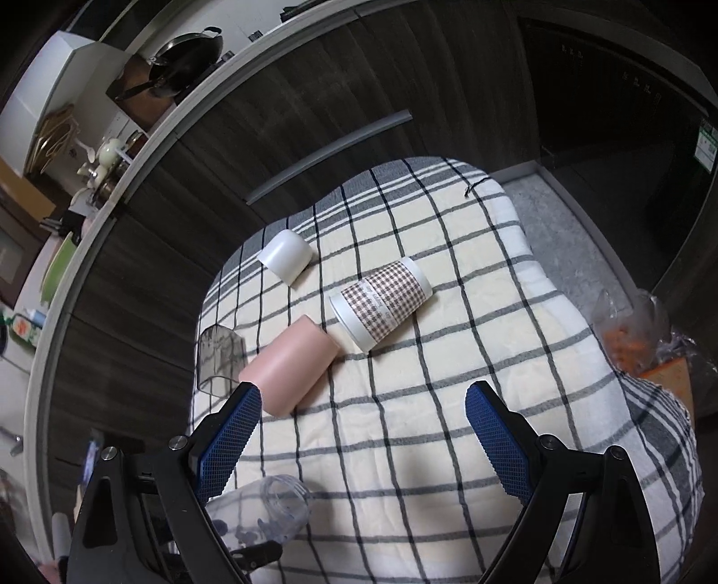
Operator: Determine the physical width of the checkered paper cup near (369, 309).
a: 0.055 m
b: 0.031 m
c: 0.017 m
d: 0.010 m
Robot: a
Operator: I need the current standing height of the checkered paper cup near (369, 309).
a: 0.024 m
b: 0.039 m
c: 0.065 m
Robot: c
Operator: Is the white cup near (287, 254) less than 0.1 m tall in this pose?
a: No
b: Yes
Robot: b
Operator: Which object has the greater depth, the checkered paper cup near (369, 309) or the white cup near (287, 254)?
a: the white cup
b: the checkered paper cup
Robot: a
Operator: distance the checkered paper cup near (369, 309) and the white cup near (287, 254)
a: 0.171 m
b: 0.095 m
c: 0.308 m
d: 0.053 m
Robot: a
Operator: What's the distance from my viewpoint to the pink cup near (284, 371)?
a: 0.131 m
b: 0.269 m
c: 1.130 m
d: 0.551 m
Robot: b
